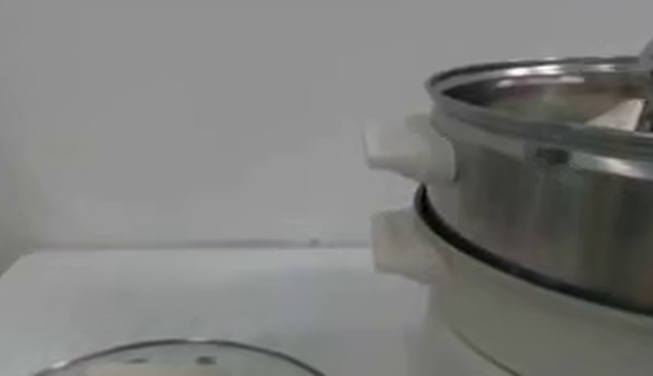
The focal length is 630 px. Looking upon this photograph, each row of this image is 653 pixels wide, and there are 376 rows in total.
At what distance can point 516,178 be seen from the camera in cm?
28.9

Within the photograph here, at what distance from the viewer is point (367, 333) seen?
531mm

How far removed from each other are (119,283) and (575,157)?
0.481 metres

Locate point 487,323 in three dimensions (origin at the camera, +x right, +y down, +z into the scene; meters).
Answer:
(0.083, 0.070, 0.324)

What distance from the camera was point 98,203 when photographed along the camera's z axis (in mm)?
690

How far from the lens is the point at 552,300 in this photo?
282 mm

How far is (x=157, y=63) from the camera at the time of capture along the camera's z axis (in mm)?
652

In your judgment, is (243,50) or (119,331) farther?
(243,50)

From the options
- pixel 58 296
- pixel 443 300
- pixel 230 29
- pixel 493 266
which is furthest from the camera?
pixel 230 29

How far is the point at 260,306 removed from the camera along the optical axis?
0.575 m

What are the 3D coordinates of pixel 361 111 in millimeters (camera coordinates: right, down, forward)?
(36, -78, 672)

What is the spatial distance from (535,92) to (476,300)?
19.9cm

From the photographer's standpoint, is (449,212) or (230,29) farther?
(230,29)

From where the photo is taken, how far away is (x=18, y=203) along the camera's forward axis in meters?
0.687

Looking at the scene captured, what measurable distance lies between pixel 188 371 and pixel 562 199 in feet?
0.735

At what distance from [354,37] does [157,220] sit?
0.291m

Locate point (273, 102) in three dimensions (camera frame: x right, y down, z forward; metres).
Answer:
(-0.056, -0.088, 0.666)

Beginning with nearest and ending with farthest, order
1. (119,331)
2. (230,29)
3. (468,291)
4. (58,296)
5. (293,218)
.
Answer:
(468,291)
(119,331)
(58,296)
(230,29)
(293,218)

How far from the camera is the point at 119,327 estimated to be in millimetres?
532

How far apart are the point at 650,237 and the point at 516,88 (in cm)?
22.4

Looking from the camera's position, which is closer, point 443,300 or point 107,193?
point 443,300

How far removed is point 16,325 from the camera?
533mm

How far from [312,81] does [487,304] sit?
0.393m
